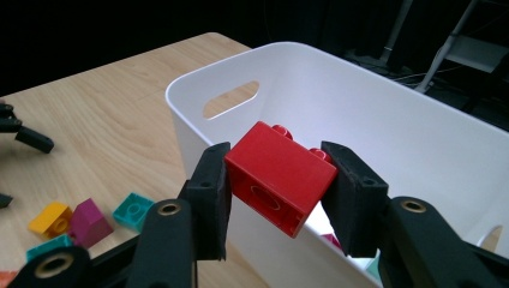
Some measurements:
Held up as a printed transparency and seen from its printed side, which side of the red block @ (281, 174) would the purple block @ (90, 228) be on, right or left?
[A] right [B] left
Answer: [B] left
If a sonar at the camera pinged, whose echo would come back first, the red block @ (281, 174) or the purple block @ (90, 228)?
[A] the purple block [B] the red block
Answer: [B] the red block
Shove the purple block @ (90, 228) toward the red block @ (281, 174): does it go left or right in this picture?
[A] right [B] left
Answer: [A] right
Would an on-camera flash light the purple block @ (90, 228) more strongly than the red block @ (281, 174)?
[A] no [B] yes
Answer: [A] no
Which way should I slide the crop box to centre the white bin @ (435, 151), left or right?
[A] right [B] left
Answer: [A] right
